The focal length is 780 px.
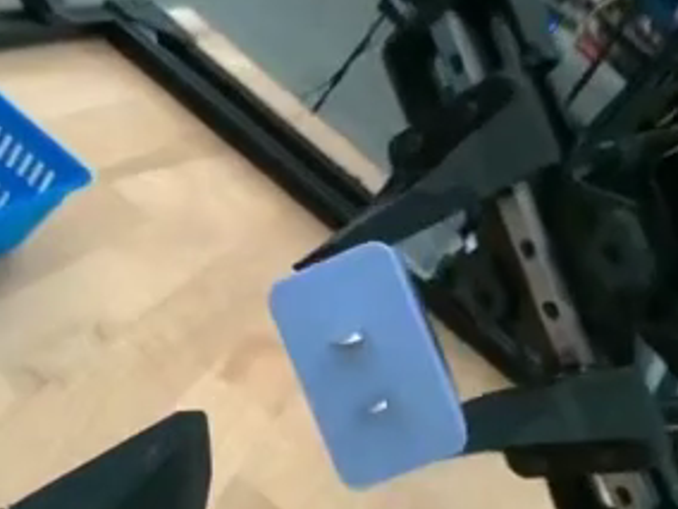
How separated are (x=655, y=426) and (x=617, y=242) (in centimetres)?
5.4

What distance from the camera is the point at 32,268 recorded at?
402 millimetres

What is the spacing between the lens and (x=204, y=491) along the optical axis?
10.3 cm

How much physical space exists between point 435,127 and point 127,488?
167 mm

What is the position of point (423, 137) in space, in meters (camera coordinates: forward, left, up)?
(0.233, -0.025, 0.035)

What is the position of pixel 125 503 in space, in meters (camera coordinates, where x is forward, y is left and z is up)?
(0.078, 0.022, -0.025)

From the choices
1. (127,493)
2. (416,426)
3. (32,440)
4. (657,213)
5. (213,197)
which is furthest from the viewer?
(213,197)

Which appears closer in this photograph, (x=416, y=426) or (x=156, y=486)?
(x=156, y=486)

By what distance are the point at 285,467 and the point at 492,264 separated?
20.2 centimetres

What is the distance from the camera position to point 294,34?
3812 mm

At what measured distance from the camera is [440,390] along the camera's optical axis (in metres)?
0.148

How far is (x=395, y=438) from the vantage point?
0.489 ft

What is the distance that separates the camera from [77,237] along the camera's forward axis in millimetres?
441

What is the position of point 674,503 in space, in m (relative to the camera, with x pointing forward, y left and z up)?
(0.220, -0.099, -0.074)

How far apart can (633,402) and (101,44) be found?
0.545 m

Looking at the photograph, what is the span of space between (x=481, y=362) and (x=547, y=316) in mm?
397

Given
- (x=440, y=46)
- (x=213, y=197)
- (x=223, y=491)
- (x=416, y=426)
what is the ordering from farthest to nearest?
(x=213, y=197)
(x=223, y=491)
(x=440, y=46)
(x=416, y=426)

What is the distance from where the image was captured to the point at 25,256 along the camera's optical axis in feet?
1.326

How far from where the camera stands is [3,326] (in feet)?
1.190

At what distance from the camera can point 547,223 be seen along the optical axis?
0.229m

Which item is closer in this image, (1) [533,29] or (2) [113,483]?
(2) [113,483]

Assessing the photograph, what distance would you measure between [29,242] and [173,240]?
9.9 centimetres

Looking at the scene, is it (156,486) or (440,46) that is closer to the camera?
(156,486)
